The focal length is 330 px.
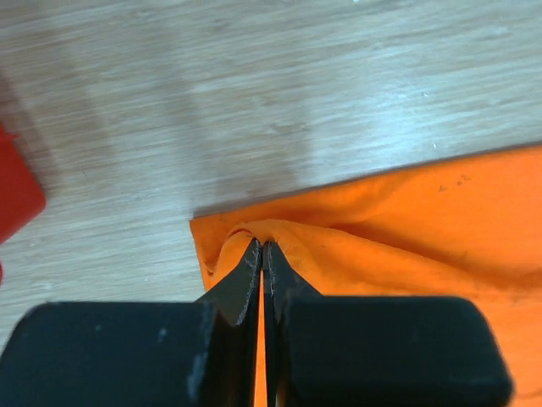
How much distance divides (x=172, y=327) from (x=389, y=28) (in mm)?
178

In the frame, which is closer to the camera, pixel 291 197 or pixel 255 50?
pixel 255 50

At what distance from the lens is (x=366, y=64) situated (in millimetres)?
170

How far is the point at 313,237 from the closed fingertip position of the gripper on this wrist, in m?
0.053

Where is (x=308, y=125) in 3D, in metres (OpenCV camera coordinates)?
(0.020, -0.044, 0.183)

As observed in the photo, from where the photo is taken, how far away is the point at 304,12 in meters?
0.160

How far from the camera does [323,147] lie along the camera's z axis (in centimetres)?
18.8

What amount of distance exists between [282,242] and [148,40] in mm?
125

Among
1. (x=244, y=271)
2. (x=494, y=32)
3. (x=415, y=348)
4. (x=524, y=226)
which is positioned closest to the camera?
(x=415, y=348)

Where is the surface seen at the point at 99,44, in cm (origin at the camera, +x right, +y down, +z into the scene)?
(-8.6, -8.1, 16.5)

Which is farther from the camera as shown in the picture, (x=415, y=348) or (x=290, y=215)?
(x=290, y=215)

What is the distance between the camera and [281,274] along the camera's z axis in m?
0.101

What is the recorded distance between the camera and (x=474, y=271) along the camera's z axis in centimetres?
21.9

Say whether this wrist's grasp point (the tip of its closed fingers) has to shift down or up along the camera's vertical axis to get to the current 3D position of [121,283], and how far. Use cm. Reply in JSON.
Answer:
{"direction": "down", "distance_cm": 3.5}

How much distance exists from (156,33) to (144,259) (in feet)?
0.439

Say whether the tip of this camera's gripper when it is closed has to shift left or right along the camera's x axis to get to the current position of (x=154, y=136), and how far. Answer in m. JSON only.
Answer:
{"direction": "left", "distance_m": 0.062}

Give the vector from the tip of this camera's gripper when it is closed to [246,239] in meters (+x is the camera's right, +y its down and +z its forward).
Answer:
(-0.011, 0.001, 0.041)

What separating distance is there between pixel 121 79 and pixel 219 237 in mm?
103

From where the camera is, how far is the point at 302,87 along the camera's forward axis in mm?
174

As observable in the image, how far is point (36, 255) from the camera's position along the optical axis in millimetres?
215

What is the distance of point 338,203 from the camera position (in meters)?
0.199

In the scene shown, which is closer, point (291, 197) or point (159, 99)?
point (159, 99)

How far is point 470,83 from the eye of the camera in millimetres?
174

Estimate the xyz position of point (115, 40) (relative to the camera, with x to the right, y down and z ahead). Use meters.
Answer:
(-0.078, -0.082, 0.164)

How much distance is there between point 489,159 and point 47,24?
0.244 metres

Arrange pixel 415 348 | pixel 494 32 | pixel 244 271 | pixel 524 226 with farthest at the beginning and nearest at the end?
pixel 524 226, pixel 494 32, pixel 244 271, pixel 415 348

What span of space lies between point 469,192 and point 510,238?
47 mm
